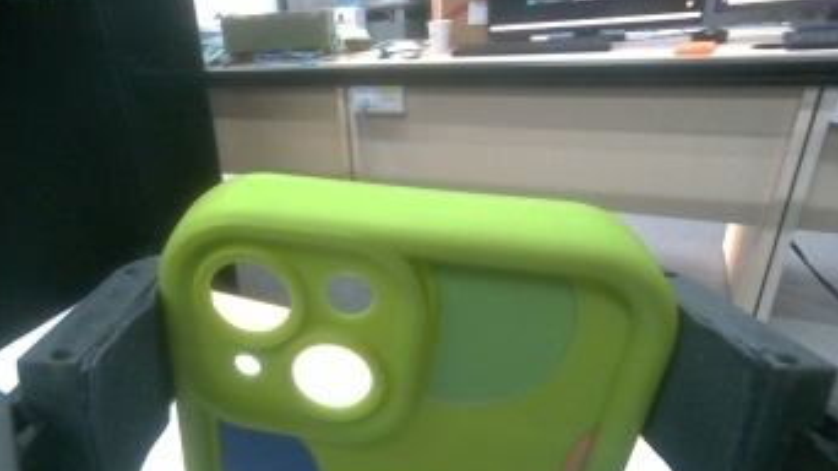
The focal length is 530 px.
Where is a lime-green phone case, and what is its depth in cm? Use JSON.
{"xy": [425, 410], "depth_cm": 8.6}
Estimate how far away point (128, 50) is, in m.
1.398
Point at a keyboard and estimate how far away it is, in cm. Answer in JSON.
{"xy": [800, 38], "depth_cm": 124.6}
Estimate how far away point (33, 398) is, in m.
0.066
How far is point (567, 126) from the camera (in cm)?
145.3
